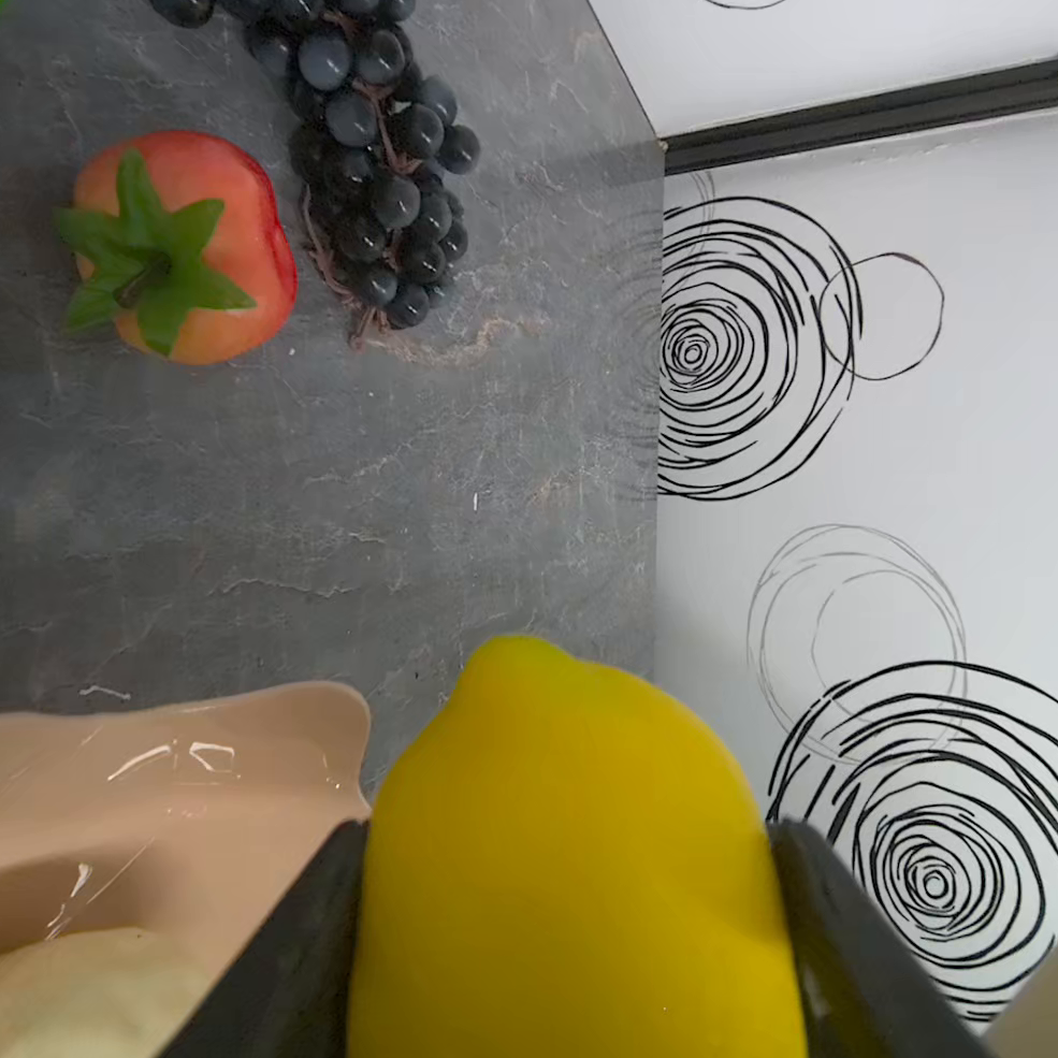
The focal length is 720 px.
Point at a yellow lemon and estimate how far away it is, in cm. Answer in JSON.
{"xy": [574, 908], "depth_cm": 7.3}
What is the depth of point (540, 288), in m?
0.478
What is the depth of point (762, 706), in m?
0.690
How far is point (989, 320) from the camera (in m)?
0.676
